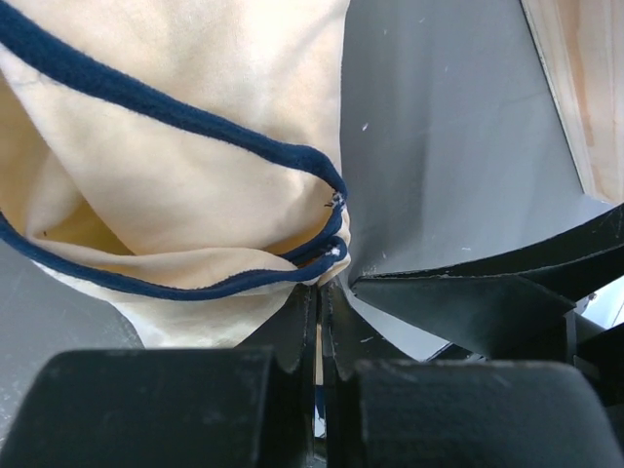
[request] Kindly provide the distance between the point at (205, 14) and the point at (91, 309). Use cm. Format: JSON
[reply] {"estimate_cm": 9.5}
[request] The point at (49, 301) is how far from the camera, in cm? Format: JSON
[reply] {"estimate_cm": 11.2}
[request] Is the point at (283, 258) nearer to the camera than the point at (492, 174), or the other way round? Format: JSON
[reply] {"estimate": "point at (283, 258)"}
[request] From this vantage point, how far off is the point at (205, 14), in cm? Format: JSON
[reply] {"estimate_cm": 9.5}
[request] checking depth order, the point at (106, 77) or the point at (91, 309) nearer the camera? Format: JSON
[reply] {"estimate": "point at (106, 77)"}
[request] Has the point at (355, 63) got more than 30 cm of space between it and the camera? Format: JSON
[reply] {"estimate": false}
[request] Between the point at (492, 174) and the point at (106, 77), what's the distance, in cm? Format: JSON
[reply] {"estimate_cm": 20.5}
